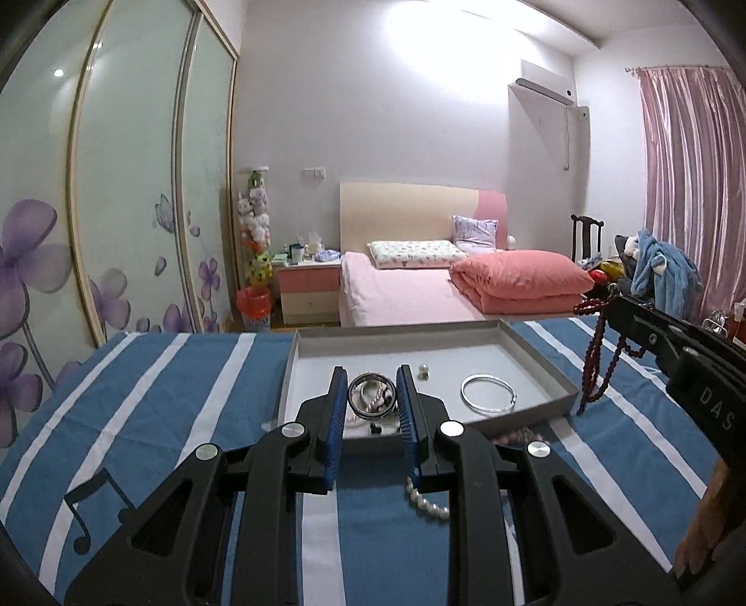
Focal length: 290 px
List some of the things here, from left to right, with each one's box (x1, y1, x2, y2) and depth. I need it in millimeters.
red trash bin: [236, 287, 272, 332]; 1913 mm
pink nightstand: [276, 259, 341, 325]; 2053 mm
white tray: [277, 321, 578, 438]; 404 mm
white patterned pillow: [368, 240, 468, 269]; 1956 mm
pearl bracelet: [405, 477, 449, 522]; 175 mm
pink folded quilt: [449, 250, 594, 300]; 1240 mm
pink folded quilt: [451, 273, 582, 316]; 1296 mm
white patterned pillow: [452, 215, 498, 249]; 2242 mm
black wooden chair: [571, 214, 604, 262]; 2076 mm

